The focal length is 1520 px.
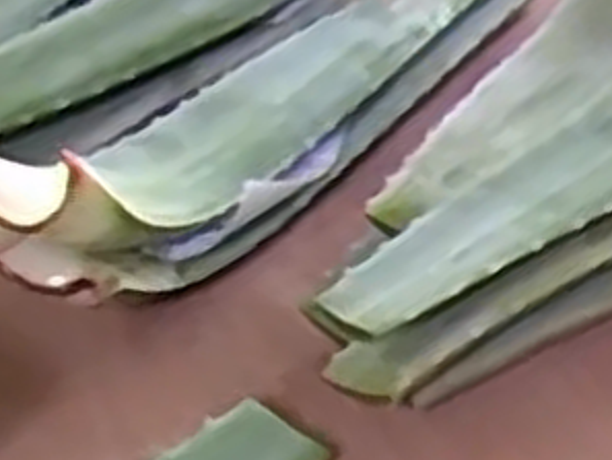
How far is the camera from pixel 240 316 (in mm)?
744

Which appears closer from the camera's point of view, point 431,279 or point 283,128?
point 431,279

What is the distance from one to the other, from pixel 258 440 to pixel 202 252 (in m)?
0.119

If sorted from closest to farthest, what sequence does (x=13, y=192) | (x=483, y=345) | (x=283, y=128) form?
1. (x=483, y=345)
2. (x=13, y=192)
3. (x=283, y=128)

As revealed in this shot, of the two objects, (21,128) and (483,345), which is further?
(21,128)

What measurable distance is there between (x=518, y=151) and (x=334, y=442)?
17.0 centimetres

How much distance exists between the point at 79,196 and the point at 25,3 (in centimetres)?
30.2

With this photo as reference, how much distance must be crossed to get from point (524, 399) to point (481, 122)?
0.502 feet

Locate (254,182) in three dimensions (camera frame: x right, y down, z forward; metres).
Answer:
(-0.025, -0.023, 0.741)

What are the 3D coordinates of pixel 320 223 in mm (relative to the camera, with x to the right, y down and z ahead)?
(7, -3, 775)

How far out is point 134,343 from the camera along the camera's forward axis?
736 mm

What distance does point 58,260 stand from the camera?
71.5cm

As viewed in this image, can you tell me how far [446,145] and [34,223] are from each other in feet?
0.663

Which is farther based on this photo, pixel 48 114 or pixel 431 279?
pixel 48 114

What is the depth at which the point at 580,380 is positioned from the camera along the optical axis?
2.259ft

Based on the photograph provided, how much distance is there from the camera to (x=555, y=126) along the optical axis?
0.744m

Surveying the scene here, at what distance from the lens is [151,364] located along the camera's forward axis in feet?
2.365

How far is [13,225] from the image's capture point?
0.712 meters

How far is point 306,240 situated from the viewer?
0.768 meters

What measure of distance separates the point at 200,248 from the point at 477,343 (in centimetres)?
16.0

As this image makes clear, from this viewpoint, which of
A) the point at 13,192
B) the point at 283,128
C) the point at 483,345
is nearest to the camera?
the point at 483,345

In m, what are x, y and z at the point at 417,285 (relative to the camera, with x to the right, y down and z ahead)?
(0.048, 0.024, 0.654)

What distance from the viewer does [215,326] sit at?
741 millimetres
